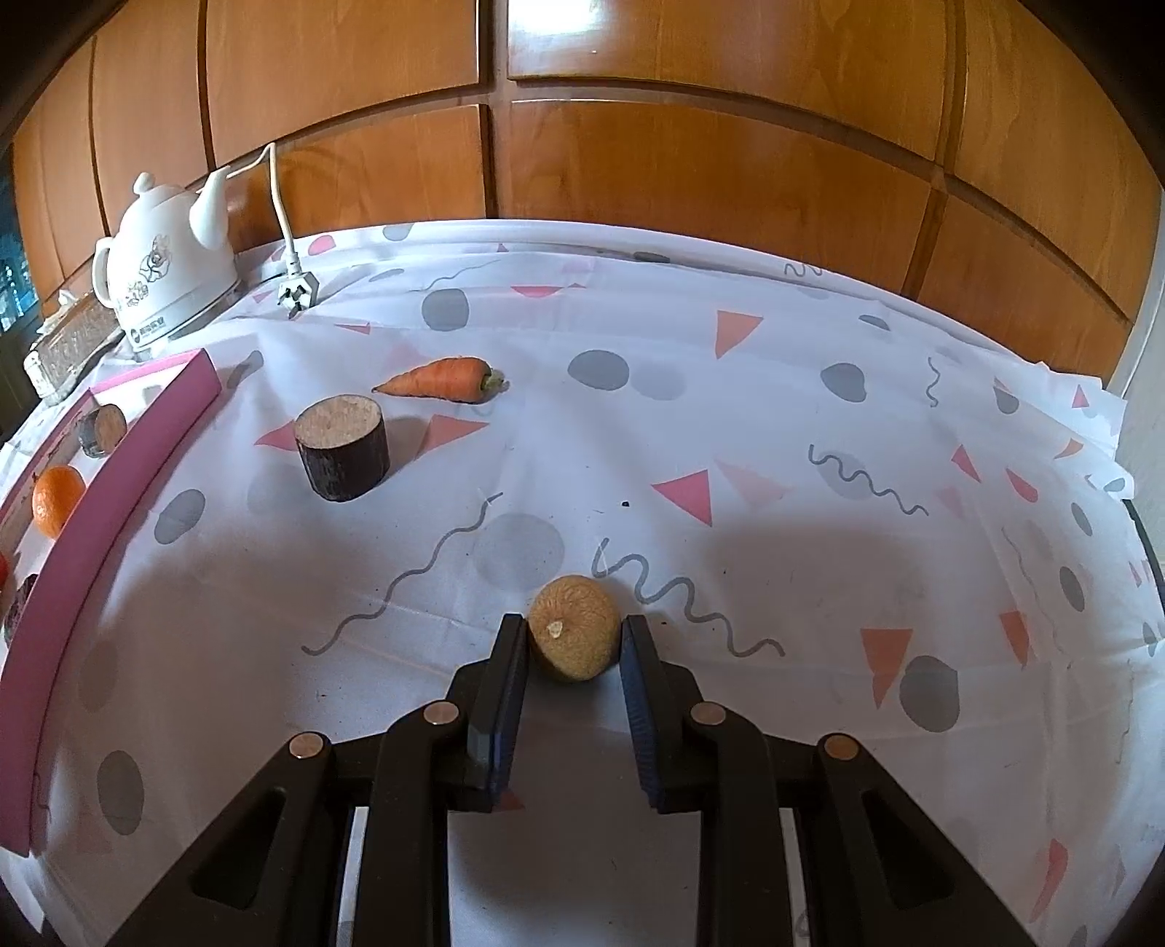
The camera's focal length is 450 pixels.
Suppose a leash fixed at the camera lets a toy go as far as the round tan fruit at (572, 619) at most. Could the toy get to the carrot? no
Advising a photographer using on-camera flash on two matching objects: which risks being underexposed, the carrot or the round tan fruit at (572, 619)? the carrot
